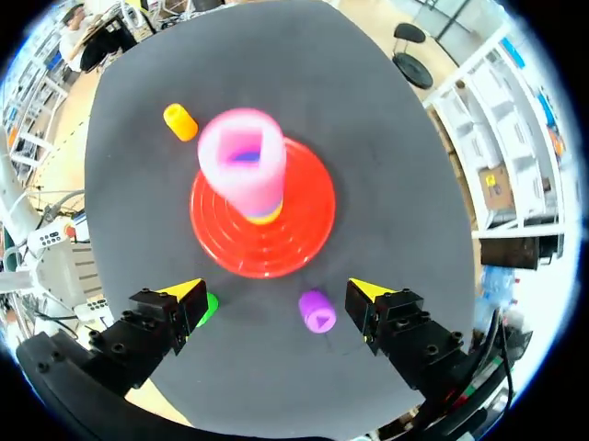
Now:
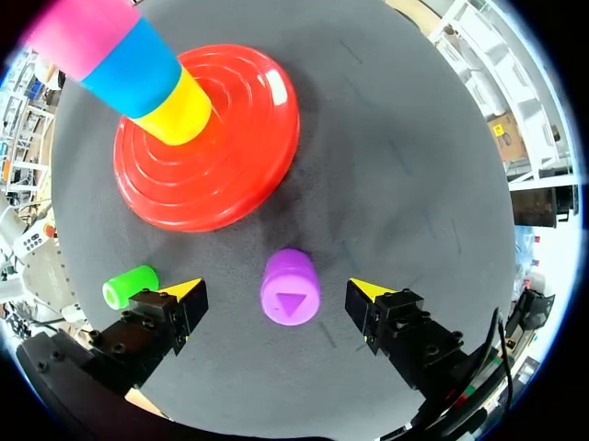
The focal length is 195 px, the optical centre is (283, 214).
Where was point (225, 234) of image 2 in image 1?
[279, 281]
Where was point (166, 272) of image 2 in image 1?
[228, 300]
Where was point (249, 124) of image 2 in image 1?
[308, 221]
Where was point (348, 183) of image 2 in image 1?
[355, 258]
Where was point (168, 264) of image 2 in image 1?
[232, 295]
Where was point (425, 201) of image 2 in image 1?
[399, 269]
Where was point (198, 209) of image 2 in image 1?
[270, 268]
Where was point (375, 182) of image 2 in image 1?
[371, 258]
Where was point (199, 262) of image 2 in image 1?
[257, 296]
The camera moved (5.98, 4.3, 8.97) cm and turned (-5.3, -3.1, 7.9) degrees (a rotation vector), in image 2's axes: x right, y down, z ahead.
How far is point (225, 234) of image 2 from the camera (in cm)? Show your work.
In image 1: (279, 281)
Lens distortion: small
Corrected for the turn = (279, 281) rotated by (5.3, 3.1, -7.9) degrees = (297, 261)
Shift in x = 297 - 225 = 72 px
Pixels from centre = 297 - 283 = 14 px
Depth = (focal length * move right - pixels from centre * move ahead) / shift = (195 * 5.98 - 14 * 8.97) / 72 = (1166.1 - 125.58) / 72 = 1040.52 / 72 = 14.5 cm
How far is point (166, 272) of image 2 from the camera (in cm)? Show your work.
In image 1: (228, 300)
Lens distortion: too large to triangulate
Estimated depth ≈ 14.2 cm
